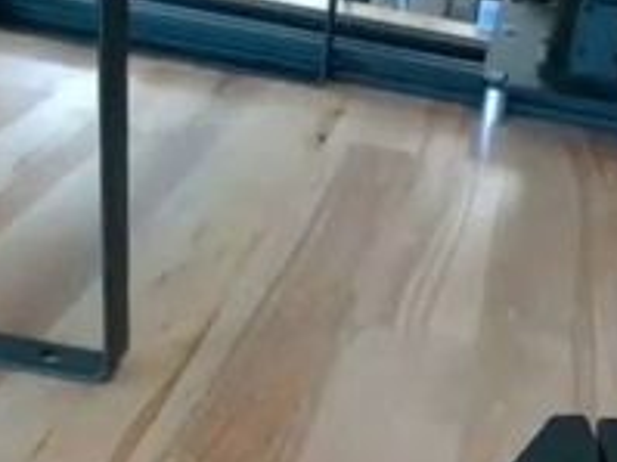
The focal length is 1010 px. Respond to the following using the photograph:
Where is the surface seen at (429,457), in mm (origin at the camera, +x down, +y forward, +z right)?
(67, 295, 36)

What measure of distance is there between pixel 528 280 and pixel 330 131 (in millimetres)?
161

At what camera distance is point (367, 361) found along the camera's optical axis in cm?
33.9

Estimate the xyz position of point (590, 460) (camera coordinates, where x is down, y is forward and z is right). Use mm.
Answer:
(21, 87, 25)

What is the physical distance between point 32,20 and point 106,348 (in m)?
0.356

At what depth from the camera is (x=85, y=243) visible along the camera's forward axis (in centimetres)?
40.0

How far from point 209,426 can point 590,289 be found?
0.173 m

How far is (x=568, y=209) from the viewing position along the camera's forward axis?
46.5 centimetres

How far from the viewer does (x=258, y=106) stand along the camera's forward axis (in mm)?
543

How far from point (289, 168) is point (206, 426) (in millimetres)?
194

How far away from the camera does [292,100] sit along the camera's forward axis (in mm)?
558

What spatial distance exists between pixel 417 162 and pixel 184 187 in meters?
0.117

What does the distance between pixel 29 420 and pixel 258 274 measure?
0.111 meters

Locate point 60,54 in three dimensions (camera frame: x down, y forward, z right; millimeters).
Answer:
(-94, 584, -128)

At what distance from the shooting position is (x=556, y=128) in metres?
0.562

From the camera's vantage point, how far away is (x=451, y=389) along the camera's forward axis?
1.073 ft

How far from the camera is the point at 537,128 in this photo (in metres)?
0.559

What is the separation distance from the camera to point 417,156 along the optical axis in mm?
507
